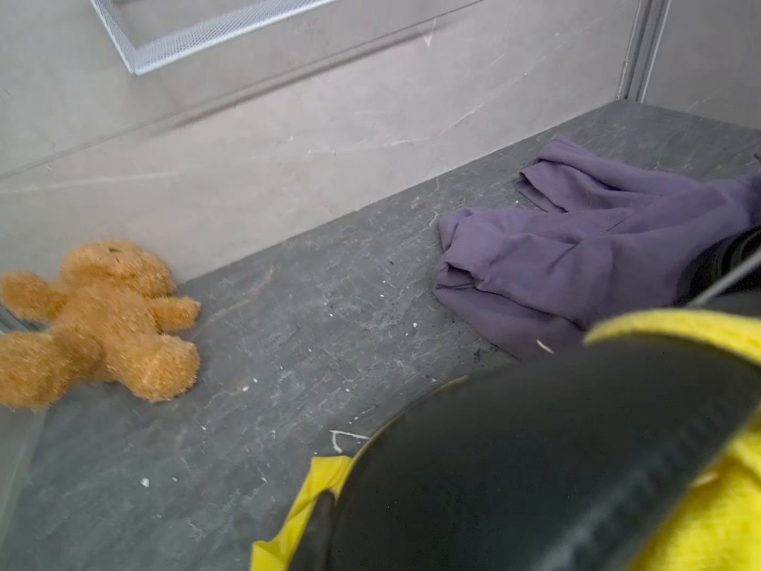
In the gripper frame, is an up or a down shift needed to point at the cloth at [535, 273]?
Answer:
down
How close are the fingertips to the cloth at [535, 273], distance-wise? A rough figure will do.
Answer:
39cm
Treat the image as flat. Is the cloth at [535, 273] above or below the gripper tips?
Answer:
above
